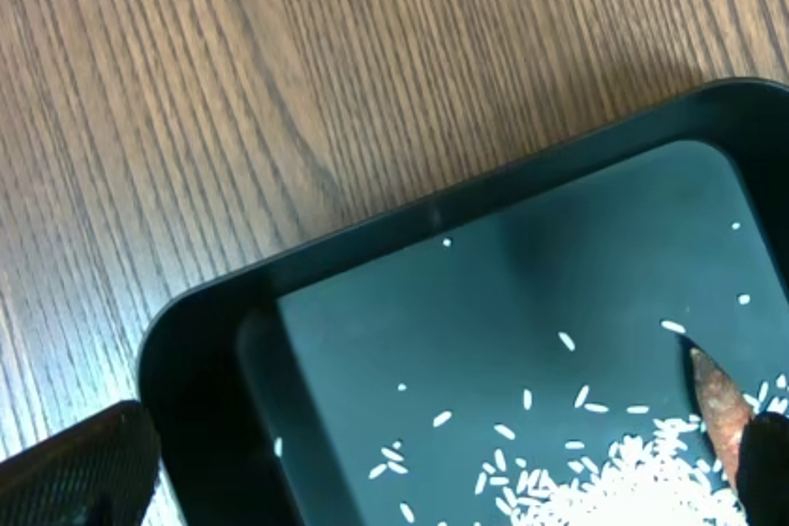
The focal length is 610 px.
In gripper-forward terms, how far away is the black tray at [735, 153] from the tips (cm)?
Approximately 10.0 cm.
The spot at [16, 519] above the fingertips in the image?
No.
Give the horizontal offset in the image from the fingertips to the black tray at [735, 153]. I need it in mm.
It's 85 mm right.
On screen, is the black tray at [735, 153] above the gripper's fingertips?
Yes.
